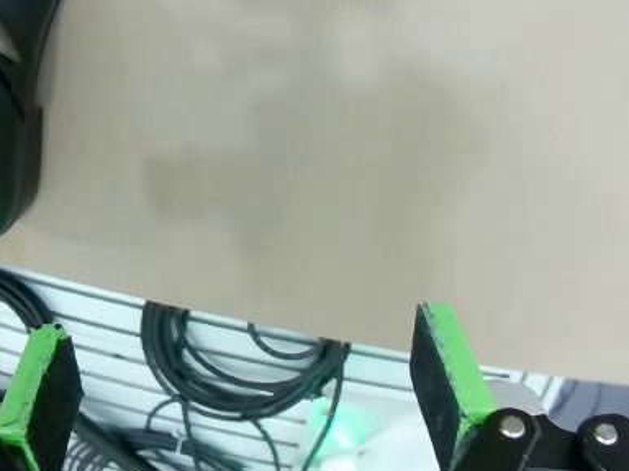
the spot at pixel (518, 12) camera depth: 29.0 cm
the spot at pixel (601, 336) depth estimate: 35.9 cm
the spot at pixel (536, 246) depth from viewpoint: 33.6 cm
camera proximity the spot at pixel (498, 331) vs the spot at pixel (179, 380): the spot at pixel (498, 331)
3D dist the spot at pixel (462, 18) to the spot at pixel (498, 331): 18.7 cm
lens-to-spot at pixel (174, 224) distance: 33.3 cm
dist the spot at pixel (601, 336) to the spot at pixel (179, 380): 36.2 cm
camera range to the spot at pixel (462, 18): 29.2 cm
